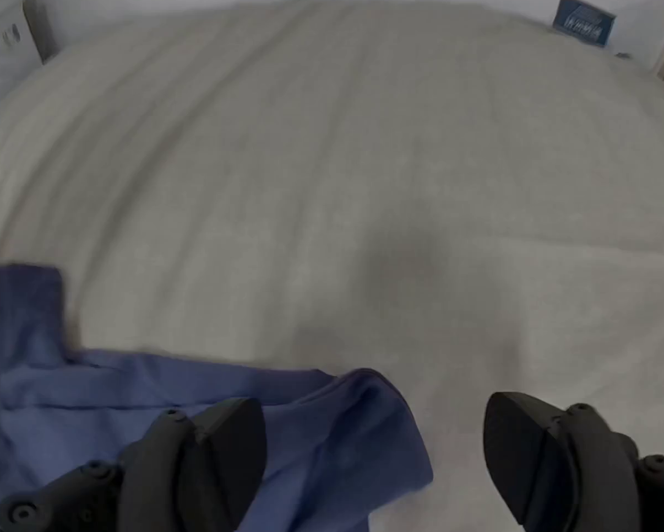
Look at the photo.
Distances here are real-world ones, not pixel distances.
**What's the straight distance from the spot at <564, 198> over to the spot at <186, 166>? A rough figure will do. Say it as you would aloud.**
Thirty-one centimetres.

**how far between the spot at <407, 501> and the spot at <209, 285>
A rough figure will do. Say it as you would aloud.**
Sixteen centimetres.

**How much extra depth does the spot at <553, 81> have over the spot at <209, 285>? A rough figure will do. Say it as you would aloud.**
Twelve centimetres.

